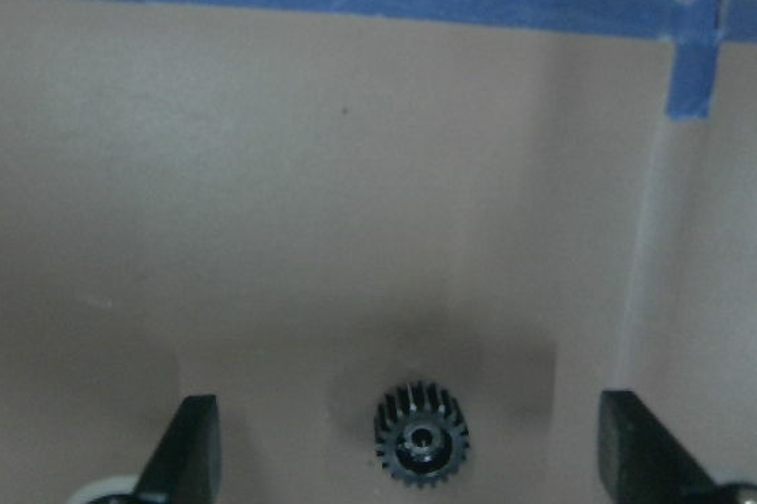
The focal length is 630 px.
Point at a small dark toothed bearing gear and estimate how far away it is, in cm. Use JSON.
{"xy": [423, 436], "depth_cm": 15.1}
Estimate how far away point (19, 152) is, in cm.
14.1
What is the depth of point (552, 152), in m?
0.14
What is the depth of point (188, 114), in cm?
14.0
